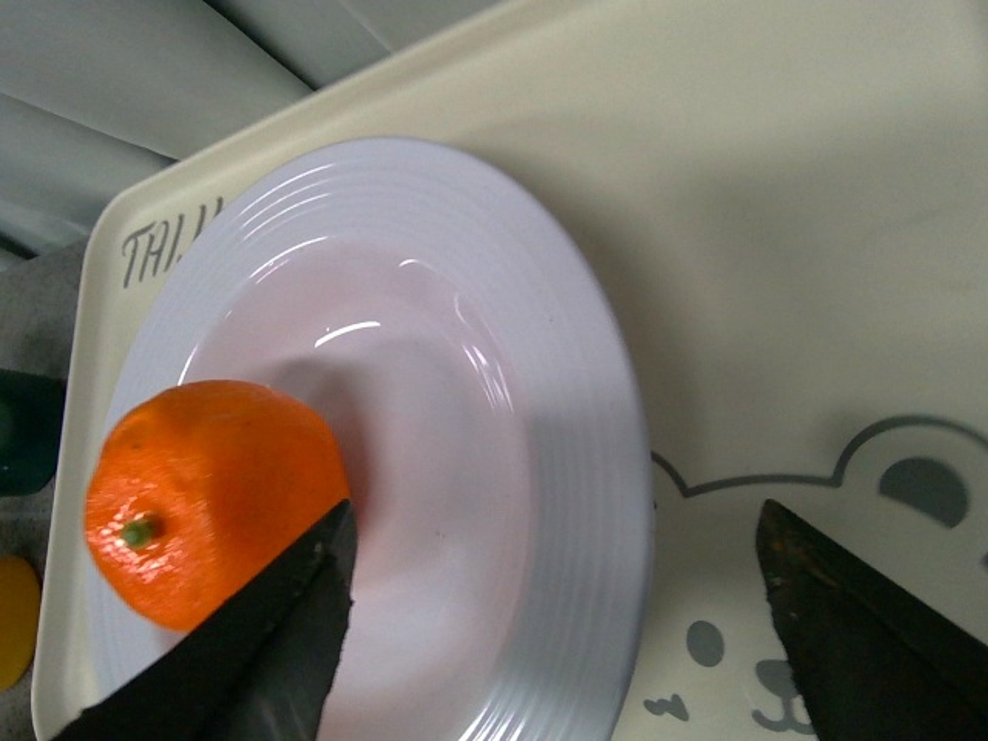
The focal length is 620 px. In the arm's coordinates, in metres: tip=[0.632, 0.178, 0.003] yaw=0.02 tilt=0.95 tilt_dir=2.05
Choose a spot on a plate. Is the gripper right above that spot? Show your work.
Plate: at (510, 465)
Where the gripper would land: (638, 531)
Offset right in the image ≈ -0.050 m
Offset up in the image ≈ 0.022 m
Image right, in the arm's axes = (cos(yaw), sin(yaw)) = (cos(0.02), sin(0.02)) = (1.000, 0.020)
Image up, in the arm's axes = (-sin(yaw), cos(yaw)) = (-0.020, 1.000)
Move = offset right × image right + offset up × image up = -0.050 × (1.000, 0.020) + 0.022 × (-0.020, 1.000) = (-0.050, 0.021) m
Target = tip + move = (0.632, 0.178) + (-0.050, 0.021) = (0.582, 0.199) m
Distance to move = √((-0.050)² + 0.021²) = 0.054 m
Lined up (within 0.02 m)? 0.054 ≥ 0.02, so no
